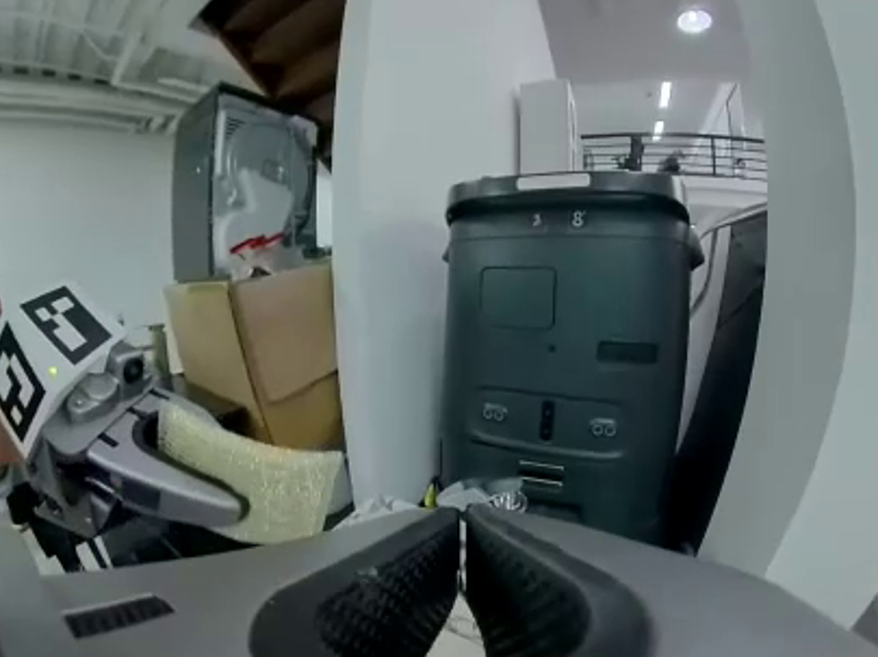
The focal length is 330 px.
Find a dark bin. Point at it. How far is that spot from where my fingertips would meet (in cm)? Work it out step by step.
Where the fingertips would meet: at (441, 497), depth ≈ 10.7 cm
Dark bin: at (569, 361), depth ≈ 65.0 cm
Forward = object depth - fingertip depth = 65.0 - 10.7 = 54.3 cm
Right of the fingertips ≈ 22.6 cm
Down from the fingertips ≈ -1.6 cm
Straight-line distance = sqrt(forward^2 + right^2 + down^2) = sqrt(54.3^2 + 22.6^2 + (-1.6)^2) = 58.8 cm
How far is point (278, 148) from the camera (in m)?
1.368
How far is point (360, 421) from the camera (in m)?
0.827
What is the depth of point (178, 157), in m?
1.237
